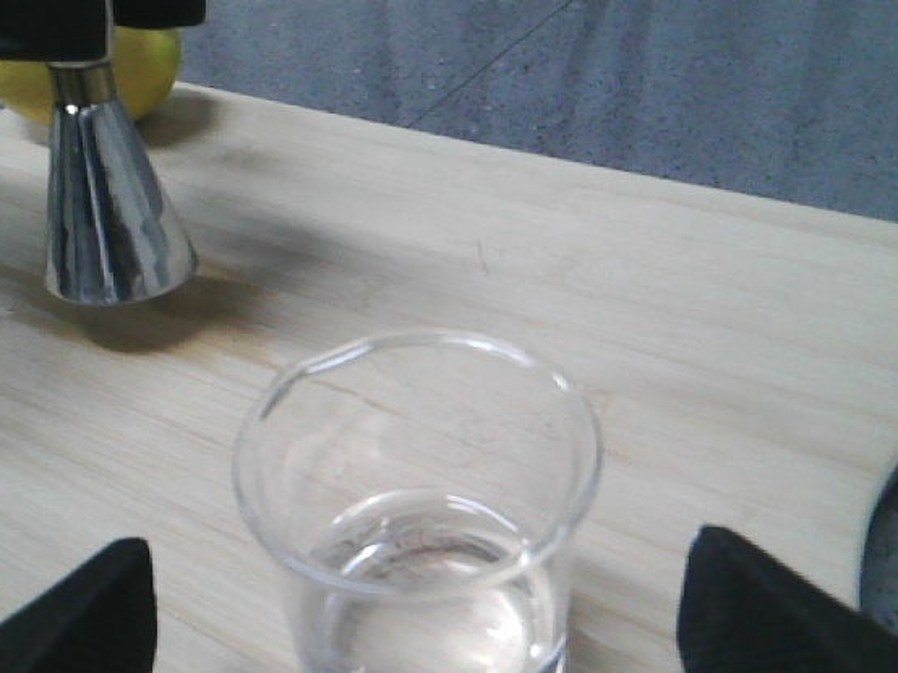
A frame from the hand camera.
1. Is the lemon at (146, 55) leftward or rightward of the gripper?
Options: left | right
left
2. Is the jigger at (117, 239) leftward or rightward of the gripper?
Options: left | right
left
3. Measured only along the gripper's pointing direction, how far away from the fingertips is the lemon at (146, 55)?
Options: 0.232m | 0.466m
0.232m
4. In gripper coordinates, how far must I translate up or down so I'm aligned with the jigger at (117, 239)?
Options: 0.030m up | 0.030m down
0.030m up
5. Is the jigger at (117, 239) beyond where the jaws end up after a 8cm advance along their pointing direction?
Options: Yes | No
Yes
